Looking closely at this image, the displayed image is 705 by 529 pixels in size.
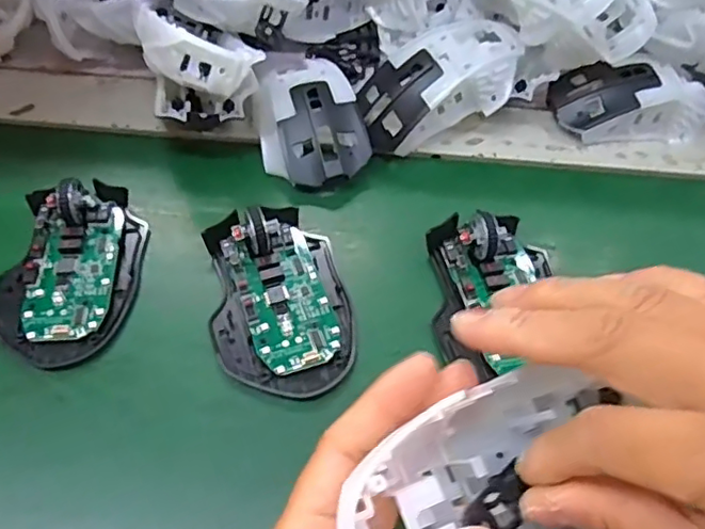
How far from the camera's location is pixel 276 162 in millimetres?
387

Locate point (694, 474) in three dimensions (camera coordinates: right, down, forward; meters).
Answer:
(0.080, 0.049, 0.147)

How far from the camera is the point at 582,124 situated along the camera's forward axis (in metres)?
0.406

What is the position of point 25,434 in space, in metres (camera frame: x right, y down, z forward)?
(-0.157, 0.082, 0.291)

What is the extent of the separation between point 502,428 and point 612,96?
0.883 ft

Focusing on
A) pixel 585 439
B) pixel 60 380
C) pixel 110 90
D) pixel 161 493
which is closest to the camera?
pixel 585 439

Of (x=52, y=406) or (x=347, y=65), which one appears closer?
(x=52, y=406)

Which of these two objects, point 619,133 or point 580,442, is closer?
point 580,442

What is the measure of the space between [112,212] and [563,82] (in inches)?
11.85

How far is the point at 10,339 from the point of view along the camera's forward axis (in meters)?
0.312

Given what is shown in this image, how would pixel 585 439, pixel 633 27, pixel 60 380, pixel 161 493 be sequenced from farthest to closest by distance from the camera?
pixel 633 27, pixel 60 380, pixel 161 493, pixel 585 439

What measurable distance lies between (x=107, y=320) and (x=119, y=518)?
0.102m

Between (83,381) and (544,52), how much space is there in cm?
34.2

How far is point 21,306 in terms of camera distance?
0.321 meters

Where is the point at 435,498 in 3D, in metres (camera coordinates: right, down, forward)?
(0.025, 0.072, 0.189)

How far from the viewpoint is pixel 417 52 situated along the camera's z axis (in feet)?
1.279

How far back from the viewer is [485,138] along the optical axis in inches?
16.42

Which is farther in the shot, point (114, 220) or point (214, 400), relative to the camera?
point (114, 220)

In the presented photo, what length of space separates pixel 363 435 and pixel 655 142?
323 mm

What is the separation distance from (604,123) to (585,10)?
7.9 centimetres

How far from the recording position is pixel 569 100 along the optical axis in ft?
1.350

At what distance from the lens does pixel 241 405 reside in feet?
0.983

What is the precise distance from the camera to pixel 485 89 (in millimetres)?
387
